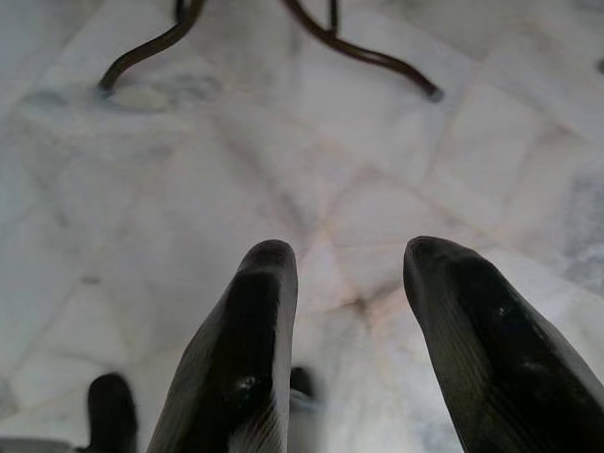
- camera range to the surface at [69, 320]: 26.8 in
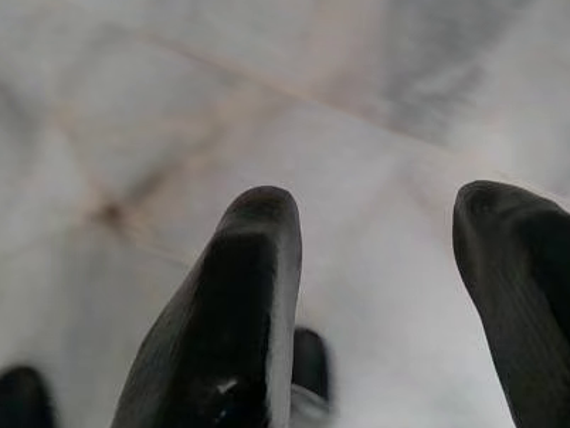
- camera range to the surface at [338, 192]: 26.6 in
